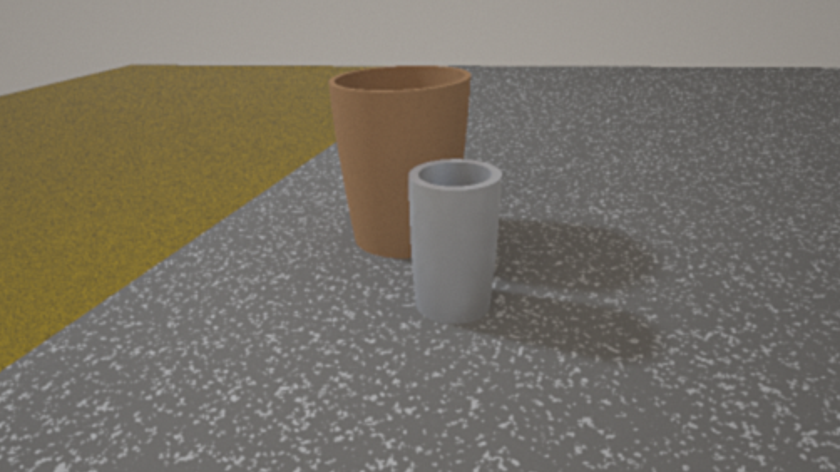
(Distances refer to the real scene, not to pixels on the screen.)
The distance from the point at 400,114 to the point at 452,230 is 77 millimetres.
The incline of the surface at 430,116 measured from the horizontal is 87 deg.
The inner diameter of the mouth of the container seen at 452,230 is 33 millimetres.
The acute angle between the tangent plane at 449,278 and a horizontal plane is 88 deg.
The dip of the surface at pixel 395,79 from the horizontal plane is 88 deg.
